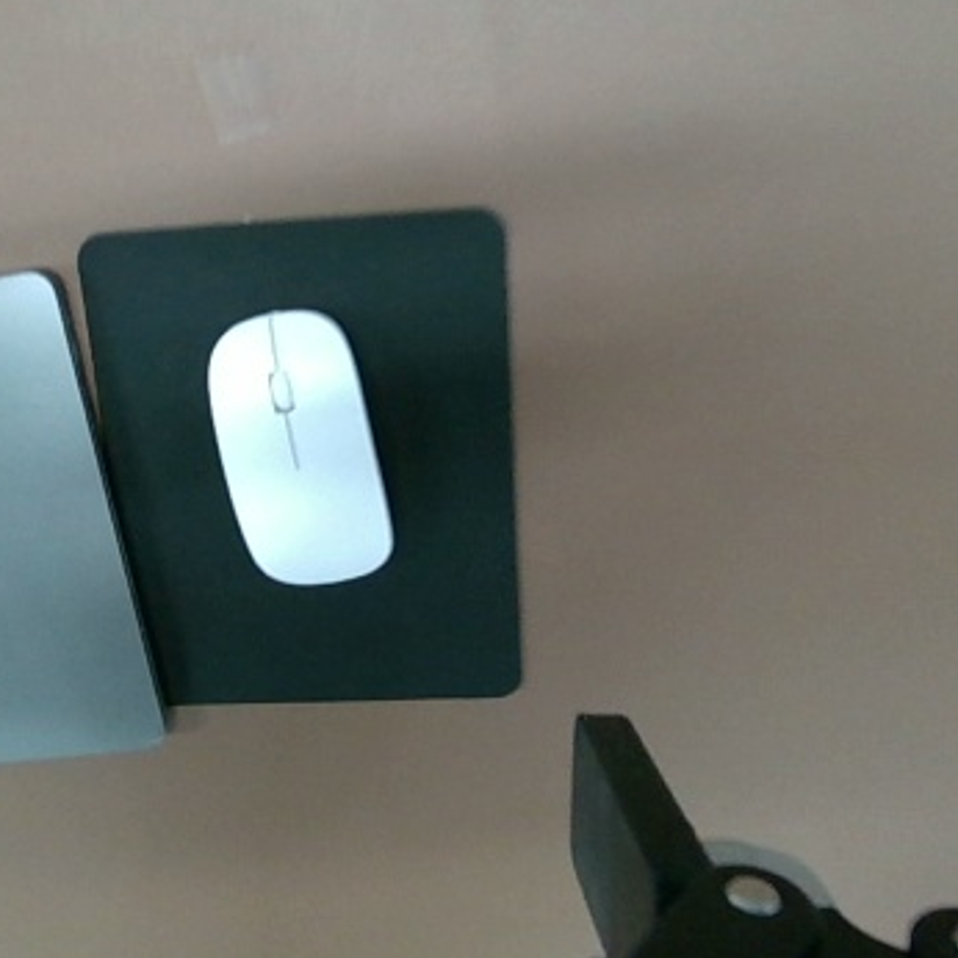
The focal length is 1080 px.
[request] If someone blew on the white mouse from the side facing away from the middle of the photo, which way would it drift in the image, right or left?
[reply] Right
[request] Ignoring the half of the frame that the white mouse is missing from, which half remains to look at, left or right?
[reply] Left
